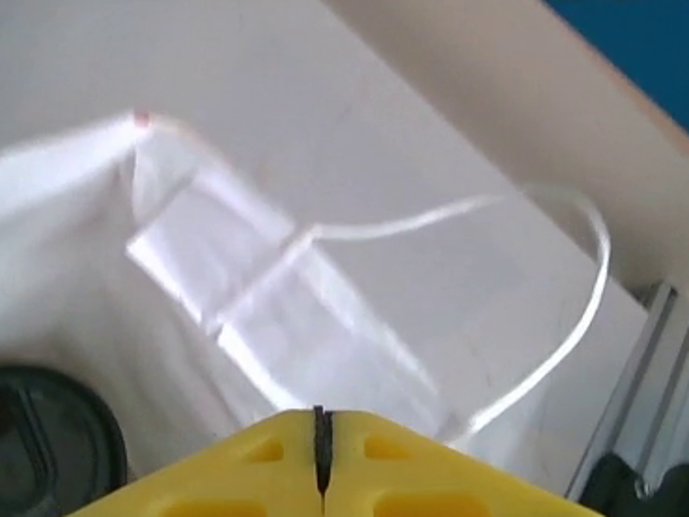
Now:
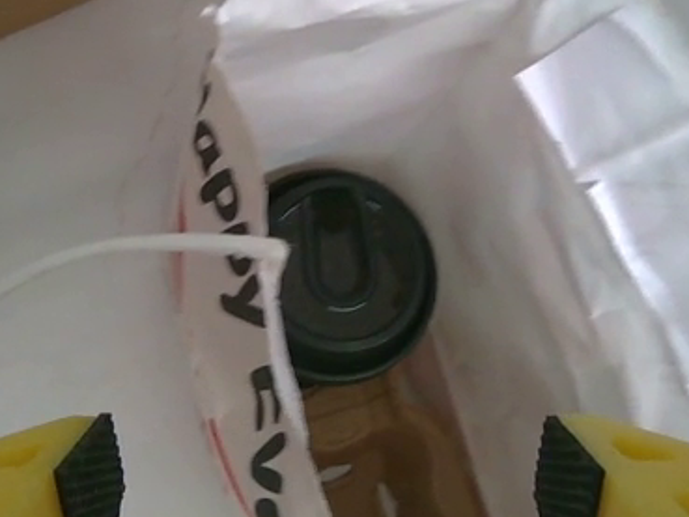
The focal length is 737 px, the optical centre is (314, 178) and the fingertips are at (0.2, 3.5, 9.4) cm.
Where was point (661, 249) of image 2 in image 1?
[293, 372]
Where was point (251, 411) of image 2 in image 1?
out of view
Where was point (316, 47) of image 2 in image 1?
out of view
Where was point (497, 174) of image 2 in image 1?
[147, 330]
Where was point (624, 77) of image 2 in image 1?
[218, 230]
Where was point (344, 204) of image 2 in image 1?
[4, 403]
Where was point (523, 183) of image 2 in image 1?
[168, 337]
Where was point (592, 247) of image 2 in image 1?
[237, 385]
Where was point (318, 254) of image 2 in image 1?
out of view
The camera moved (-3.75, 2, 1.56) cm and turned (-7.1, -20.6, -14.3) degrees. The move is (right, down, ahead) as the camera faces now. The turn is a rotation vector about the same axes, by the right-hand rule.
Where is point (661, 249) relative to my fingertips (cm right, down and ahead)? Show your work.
Match in image 1: (293, 372)
Lens distortion: small
With the camera's turn undone = (293, 372) rotated by (7.1, 20.6, 14.3) degrees = (523, 306)
Shift in x = 523 - 661 = -138 px
Pixels from centre = 523 - 314 = 209 px
Depth = (focal length × move right - pixels from centre × move ahead) / shift = (737 × (-3.75) - 209 × 1.56) / (-138) = (-2763.75 - 326.04) / (-138) = -3089.79 / (-138) = 22.4 cm
Right of the camera = (x - centre x) × depth / focal length = (661 - 314) × 22.4 / 737 = 10.5 cm
Down from the camera = (y - centre y) × depth / focal length = (249 - 178) × 22.4 / 737 = 2.2 cm
Offset = (right, down, depth) - fingertips = (10.5, 2.2, 22.4) - (0.2, 3.5, 9.4) = (10.3, -1.3, 13.0) cm
If I closed now, would that point be between the fingertips? no
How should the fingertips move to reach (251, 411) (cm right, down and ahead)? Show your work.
Match in image 1: out of view, so can't triangulate
Depth by eye ≈ 17.1 cm
Right of the camera = (x - centre x) × depth / focal length = (251 - 314) × 17.1 / 737 = -1.5 cm
Down from the camera = (y - centre y) × depth / focal length = (411 - 178) × 17.1 / 737 = 5.4 cm
Offset = (right, down, depth) - fingertips = (-1.5, 5.4, 17.1) - (0.2, 3.5, 9.4) = (-1.7, 1.9, 7.7) cm
If I closed now, would that point be between the fingertips? no
